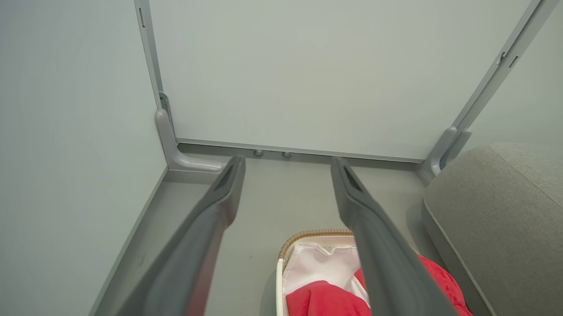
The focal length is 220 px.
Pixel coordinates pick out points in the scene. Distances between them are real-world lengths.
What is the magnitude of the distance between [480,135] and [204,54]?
0.996 m

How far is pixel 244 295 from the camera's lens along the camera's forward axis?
46.2 cm

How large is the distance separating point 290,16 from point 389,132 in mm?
503

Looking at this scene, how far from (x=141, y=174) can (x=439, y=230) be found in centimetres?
74.3

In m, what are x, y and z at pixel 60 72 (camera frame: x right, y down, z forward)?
(-0.275, -0.098, 0.249)

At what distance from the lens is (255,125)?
70.0cm

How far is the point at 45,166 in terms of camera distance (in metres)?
0.243

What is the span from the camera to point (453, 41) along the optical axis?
22.51 inches

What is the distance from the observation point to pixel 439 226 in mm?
541

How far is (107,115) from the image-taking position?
1.132 ft

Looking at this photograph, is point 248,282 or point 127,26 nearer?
point 127,26

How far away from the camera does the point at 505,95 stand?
67.9 cm

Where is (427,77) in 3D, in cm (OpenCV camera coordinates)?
(43.8, -22.2, 63.2)

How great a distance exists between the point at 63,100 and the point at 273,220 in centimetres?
51.7

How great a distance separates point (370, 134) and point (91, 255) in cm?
78.3

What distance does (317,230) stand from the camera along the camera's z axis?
441 mm

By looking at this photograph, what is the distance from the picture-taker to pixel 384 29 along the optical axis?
0.544 metres

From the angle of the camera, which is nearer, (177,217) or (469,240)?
(469,240)

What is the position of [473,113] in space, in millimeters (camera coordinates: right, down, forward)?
(665, -129, 718)

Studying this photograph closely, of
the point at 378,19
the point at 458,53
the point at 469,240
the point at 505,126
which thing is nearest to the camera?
the point at 469,240

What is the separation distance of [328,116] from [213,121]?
369 millimetres

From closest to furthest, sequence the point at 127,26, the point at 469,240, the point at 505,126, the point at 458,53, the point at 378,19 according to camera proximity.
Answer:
the point at 127,26 < the point at 469,240 < the point at 378,19 < the point at 458,53 < the point at 505,126

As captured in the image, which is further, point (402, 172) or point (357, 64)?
point (402, 172)
